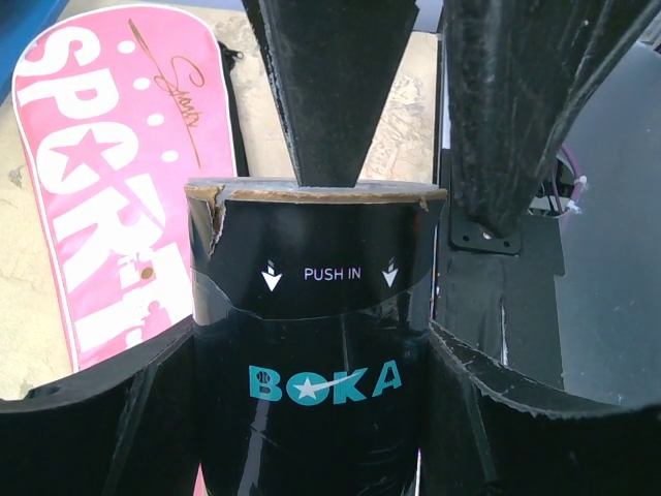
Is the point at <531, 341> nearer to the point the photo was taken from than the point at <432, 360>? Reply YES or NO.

NO

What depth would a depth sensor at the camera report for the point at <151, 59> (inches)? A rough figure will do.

approx. 19 inches

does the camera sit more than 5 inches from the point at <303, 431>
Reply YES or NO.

NO

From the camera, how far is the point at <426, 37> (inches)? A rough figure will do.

approx. 22 inches

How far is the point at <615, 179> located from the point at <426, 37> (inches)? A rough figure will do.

approx. 12 inches

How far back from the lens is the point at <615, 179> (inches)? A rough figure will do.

approx. 17 inches

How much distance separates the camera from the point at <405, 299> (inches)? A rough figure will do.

approx. 4 inches

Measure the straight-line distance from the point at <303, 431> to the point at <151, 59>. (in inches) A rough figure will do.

approx. 21 inches

